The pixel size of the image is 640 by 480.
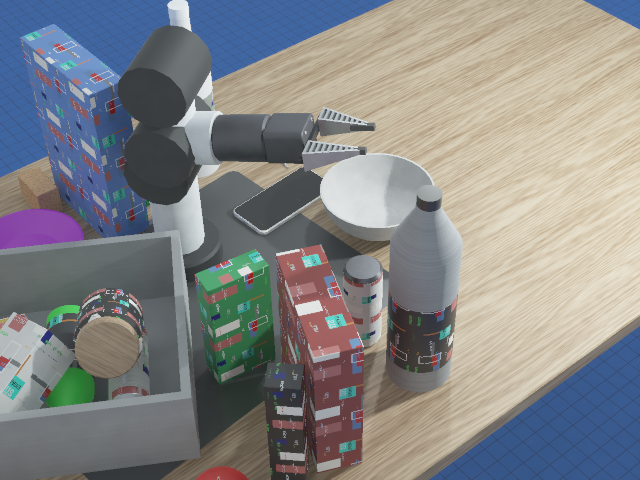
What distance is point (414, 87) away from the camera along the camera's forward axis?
195.2cm

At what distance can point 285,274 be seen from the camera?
1297 mm

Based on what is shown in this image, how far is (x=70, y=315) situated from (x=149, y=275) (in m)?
0.133

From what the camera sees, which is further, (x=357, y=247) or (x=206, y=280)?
(x=357, y=247)

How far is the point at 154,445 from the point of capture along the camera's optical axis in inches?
52.79

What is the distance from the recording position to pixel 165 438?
52.55 inches

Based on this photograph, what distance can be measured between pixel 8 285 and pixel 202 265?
0.274 m

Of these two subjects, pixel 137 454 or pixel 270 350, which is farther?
pixel 270 350

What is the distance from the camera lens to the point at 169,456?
136.0 cm

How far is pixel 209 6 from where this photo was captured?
3.697m

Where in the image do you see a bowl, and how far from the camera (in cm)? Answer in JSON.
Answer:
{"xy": [372, 193], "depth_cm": 172.3}

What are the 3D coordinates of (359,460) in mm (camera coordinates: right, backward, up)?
(49, -1356, -276)

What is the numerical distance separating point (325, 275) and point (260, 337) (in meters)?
0.191

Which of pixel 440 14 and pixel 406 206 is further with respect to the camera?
pixel 440 14

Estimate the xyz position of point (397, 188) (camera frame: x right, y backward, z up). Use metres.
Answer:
(0.123, -1.717, 0.082)

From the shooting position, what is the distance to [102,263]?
1.513 m

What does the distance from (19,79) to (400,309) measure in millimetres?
2372

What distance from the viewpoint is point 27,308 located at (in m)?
1.551
